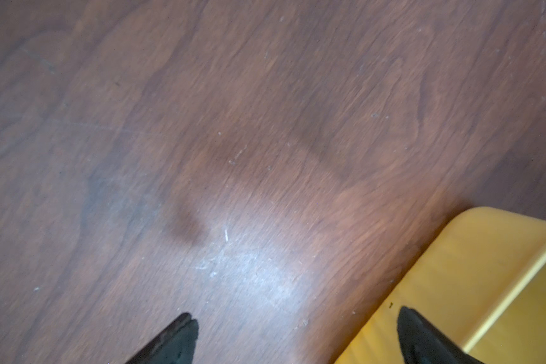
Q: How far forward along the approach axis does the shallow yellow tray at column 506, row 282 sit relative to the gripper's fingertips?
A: Approx. 2.5 cm.
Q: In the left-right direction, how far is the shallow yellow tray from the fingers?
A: It's 11.8 cm right.
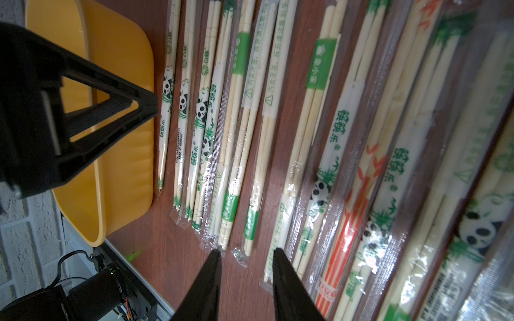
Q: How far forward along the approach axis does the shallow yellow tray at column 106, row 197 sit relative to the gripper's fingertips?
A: Approx. 7.8 cm.
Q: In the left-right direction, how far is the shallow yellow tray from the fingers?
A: It's 14.2 cm left.
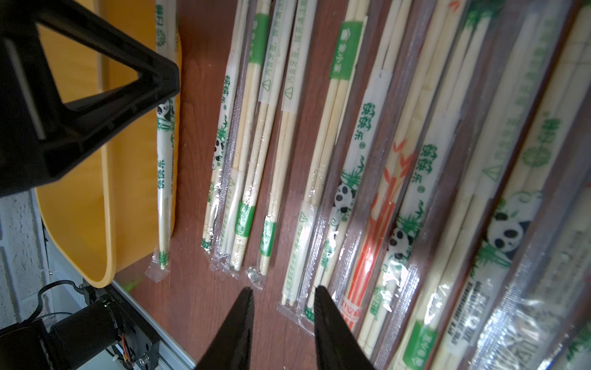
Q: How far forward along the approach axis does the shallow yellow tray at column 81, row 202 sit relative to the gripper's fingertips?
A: Approx. 14.3 cm.
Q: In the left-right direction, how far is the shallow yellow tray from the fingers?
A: It's 24.5 cm left.
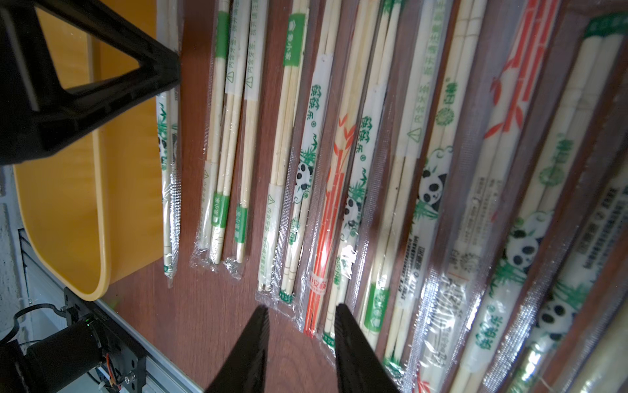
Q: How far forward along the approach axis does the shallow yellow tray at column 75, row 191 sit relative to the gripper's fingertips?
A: Approx. 15.7 cm.
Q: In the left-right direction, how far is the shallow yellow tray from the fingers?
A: It's 26.1 cm left.
